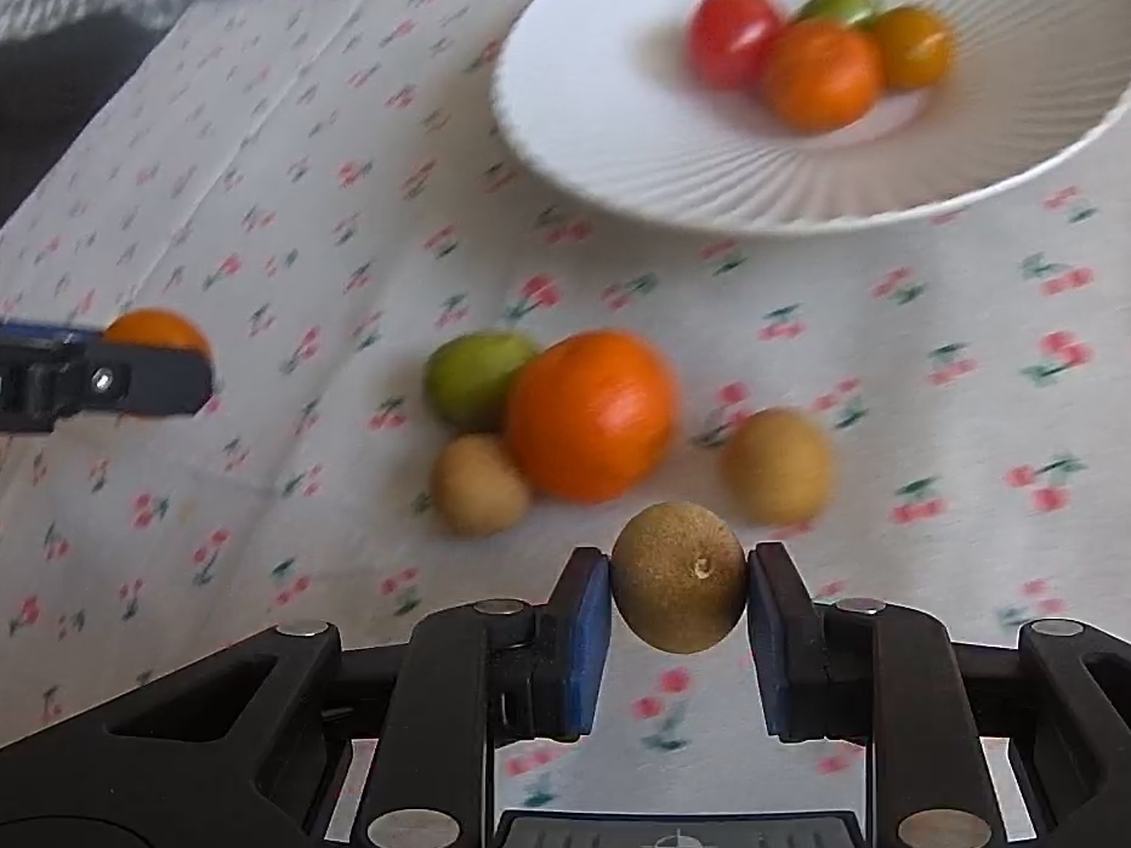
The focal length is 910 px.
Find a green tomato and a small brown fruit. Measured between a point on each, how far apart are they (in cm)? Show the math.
Green tomato: pixel (475, 374), depth ≈ 23.8 cm
Small brown fruit: pixel (681, 576), depth ≈ 13.2 cm
Offset across the image ≈ 6.2 cm
Depth offset = 23.8 - 13.2 = 10.6 cm
Distance = √(offset across the image² + depth offset²) = √(6.2² + 10.6²) = 12.3 cm
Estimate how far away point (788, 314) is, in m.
0.25
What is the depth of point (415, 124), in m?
0.36
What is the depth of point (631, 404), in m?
0.21
